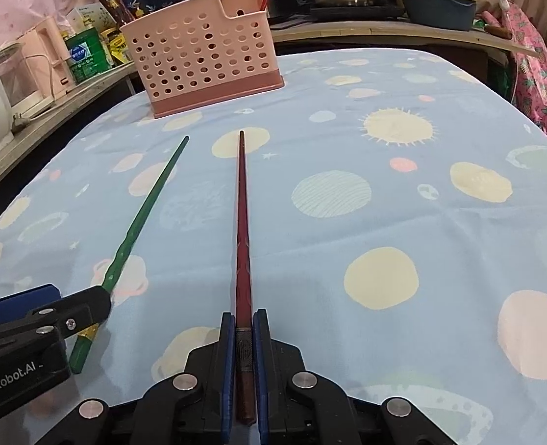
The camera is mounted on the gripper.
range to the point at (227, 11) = 342 mm
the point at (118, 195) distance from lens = 241 mm
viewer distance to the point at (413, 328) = 110 mm
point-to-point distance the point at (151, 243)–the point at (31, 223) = 194 mm
